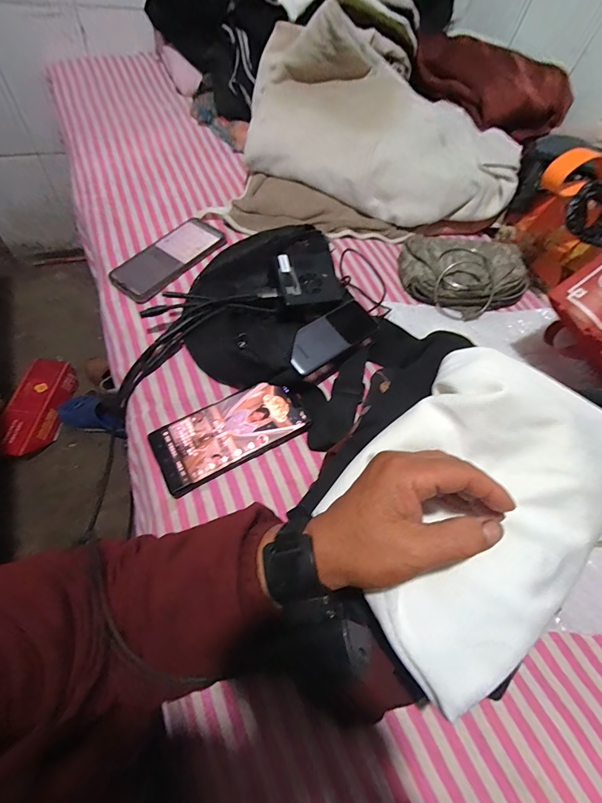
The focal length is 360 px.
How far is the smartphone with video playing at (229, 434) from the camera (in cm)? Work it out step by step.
Opposite edges: (159, 469), (301, 395)
Physical size across the line of sight ≈ 17.3 cm
Size in pixels = √((301 − 159)² + (469 − 395)²) = 160 px
Distance = focal length × physical size ÷ size in pixels = 360 × 17.3 ÷ 160 = 38.9 cm
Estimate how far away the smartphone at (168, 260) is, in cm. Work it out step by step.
Opposite edges: (121, 291), (216, 228)
Physical size across the line of sight ≈ 16.2 cm
Size in pixels = √((216 − 121)² + (291 − 228)²) = 114 px
Distance = focal length × physical size ÷ size in pixels = 360 × 16.2 ÷ 114 = 51.2 cm
